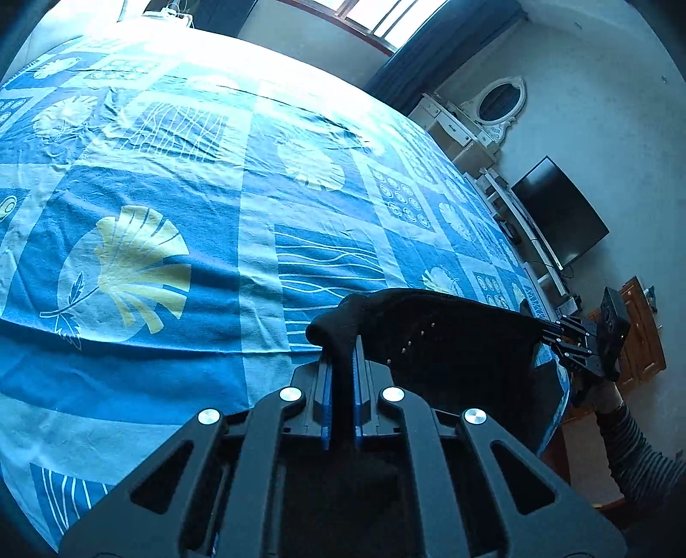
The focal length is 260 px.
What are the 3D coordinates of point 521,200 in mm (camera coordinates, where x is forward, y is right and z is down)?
(1767, 1486, -637)

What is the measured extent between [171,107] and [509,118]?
115.23 inches

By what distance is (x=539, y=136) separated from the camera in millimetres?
1738

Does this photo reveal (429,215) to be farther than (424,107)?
No

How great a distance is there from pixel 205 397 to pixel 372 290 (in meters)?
0.210

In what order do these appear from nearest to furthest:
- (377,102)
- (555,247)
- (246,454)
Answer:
(246,454) < (377,102) < (555,247)

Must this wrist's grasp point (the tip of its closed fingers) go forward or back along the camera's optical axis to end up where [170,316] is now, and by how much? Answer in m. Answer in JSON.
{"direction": "forward", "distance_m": 0.032}

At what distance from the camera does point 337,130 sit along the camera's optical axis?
542 millimetres

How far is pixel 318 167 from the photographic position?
15.70 inches

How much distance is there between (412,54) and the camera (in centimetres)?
200.9

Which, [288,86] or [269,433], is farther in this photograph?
[288,86]

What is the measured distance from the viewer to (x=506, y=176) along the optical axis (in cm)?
207.0

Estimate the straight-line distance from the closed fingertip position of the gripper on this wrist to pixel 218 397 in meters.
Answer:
0.100

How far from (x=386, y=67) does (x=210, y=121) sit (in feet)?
9.144

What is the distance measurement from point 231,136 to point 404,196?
369mm

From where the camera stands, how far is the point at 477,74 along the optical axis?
219.9 cm

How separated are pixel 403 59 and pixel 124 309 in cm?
314.4

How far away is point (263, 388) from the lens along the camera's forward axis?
0.574 feet

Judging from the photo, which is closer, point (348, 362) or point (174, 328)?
point (348, 362)

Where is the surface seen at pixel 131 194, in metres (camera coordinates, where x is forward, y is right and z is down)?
(0.187, -0.207, -0.081)

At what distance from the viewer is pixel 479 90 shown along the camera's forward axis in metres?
2.220

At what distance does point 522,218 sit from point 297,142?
189.3 cm

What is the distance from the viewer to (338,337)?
0.111 meters

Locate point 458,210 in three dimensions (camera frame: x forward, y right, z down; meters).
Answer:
(0.739, 0.357, -0.203)

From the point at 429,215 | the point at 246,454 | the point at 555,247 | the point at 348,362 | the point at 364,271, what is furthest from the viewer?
the point at 555,247

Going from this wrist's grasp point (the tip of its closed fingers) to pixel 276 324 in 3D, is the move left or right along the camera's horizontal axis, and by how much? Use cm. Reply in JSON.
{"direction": "left", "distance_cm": 5.5}

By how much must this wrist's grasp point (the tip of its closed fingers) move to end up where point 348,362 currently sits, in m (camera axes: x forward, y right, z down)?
(-0.025, 0.003, 0.001)
